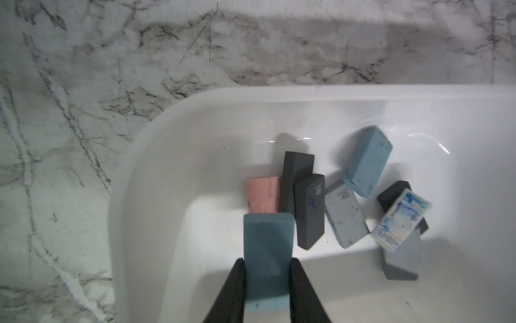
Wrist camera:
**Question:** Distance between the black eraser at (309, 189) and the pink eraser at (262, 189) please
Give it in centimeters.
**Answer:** Roughly 3.1 cm in a straight line.

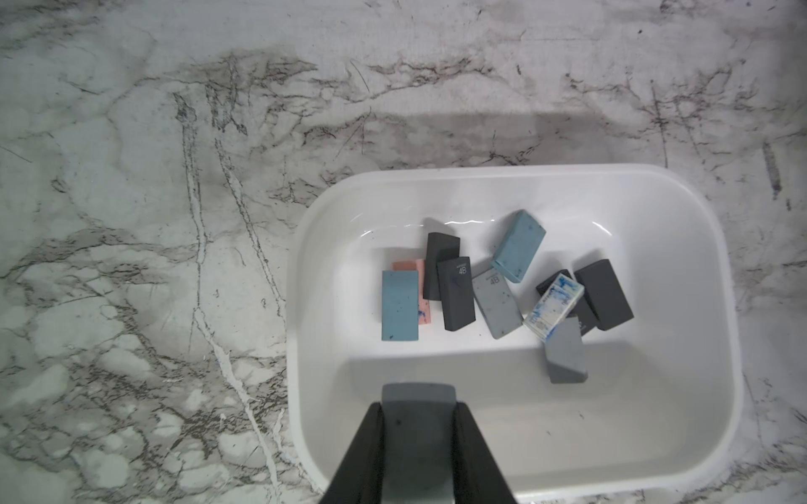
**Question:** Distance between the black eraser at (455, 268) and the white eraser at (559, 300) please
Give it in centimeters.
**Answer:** Roughly 7.2 cm in a straight line.

